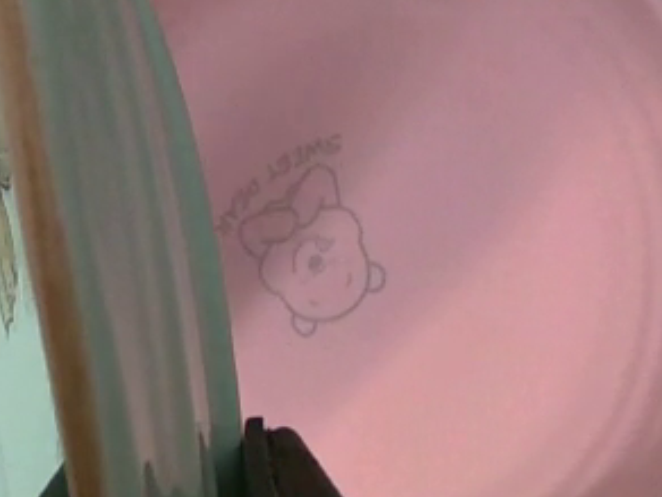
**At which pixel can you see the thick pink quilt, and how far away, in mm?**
not found

**At which pixel can you see the pink plate, and how far away, in mm?**
(x=472, y=250), 212mm

**Camera-to-spot at pixel (x=416, y=427) range? [mm]**
222

**Check whether the camera can see a mint green plate.**
yes

